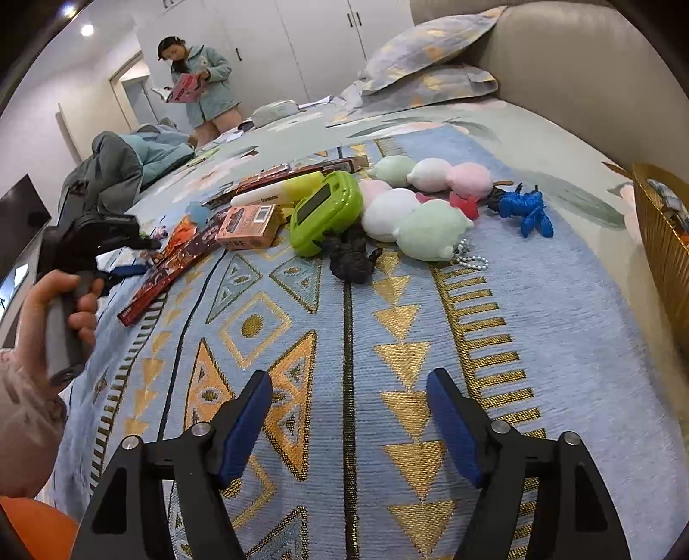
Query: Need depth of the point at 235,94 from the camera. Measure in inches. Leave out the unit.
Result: 54.6
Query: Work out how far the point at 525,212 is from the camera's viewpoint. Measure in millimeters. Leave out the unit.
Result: 154
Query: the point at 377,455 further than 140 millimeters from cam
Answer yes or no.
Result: No.
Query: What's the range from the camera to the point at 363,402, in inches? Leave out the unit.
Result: 4.7
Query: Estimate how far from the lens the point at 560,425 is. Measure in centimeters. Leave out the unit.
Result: 8.1
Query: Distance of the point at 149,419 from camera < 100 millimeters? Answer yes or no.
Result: No.
